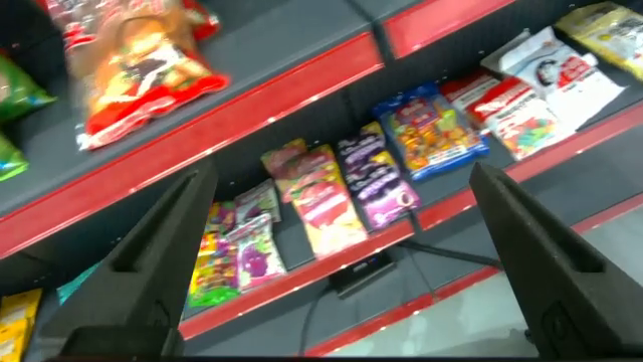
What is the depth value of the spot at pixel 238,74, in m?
0.365 meters
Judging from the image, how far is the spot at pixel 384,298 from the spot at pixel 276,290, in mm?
409 millimeters
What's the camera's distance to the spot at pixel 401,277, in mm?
985 millimeters
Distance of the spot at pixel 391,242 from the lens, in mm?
681 millimeters
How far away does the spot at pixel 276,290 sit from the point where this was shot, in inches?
27.0 inches
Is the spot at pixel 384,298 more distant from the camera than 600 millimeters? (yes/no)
yes
